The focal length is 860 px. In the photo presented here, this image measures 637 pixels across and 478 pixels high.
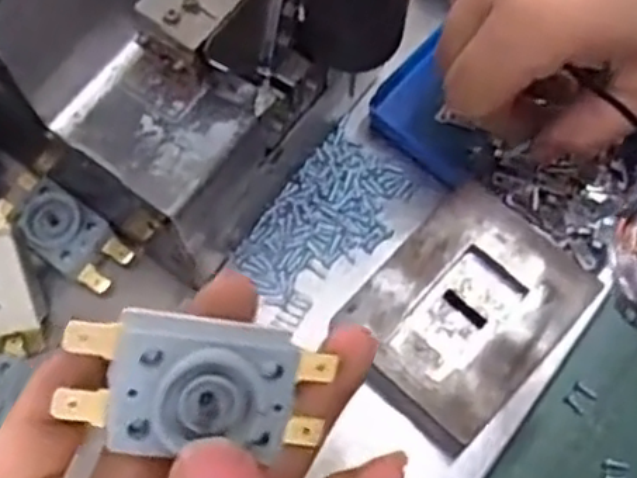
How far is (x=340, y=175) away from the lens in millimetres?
355

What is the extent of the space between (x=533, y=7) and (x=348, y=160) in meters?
0.122

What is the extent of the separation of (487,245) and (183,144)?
12.0 cm

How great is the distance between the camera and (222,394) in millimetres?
175

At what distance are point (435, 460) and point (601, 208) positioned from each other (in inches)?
4.70

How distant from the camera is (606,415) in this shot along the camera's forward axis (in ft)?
1.138

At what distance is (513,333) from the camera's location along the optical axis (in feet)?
1.014

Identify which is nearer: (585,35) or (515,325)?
(585,35)

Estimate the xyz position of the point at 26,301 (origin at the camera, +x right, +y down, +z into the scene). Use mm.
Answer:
(-112, 24, 325)

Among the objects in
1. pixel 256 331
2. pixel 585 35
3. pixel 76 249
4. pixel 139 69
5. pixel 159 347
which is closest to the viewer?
pixel 159 347

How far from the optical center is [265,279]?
0.344 meters

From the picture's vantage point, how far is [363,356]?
193mm

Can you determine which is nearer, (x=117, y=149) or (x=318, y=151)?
(x=117, y=149)

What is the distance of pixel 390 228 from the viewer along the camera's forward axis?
35.1 cm

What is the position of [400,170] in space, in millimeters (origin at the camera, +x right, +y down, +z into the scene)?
(34, -29, 360)

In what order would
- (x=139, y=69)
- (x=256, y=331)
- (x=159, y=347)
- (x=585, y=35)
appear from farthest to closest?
(x=139, y=69)
(x=585, y=35)
(x=256, y=331)
(x=159, y=347)

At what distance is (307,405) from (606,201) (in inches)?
7.97

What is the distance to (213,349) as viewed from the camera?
0.174 m

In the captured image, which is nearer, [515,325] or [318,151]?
[515,325]

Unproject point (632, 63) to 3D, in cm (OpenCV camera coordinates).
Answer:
(9.8, -5.5, 27.0)

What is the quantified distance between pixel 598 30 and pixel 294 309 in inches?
6.03

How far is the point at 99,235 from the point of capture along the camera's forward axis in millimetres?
335
